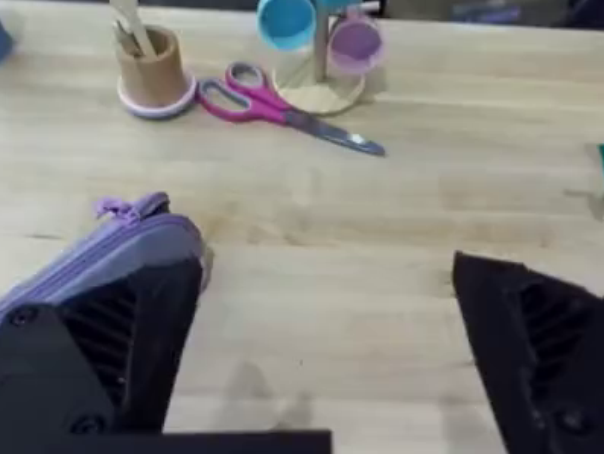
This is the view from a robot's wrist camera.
How far away does the tan cup at 152,72 sit from the point where this was shot in inches? 21.0
Between the surface at 393,410 and the surface at 589,242, what's closest to the camera? surface at 393,410
Is the surface at 15,436 less than 3 inches out from the lens? no
Figure out the depth difference between the surface at 146,160 and the closer surface at 335,326
Measure in inches. 3.1
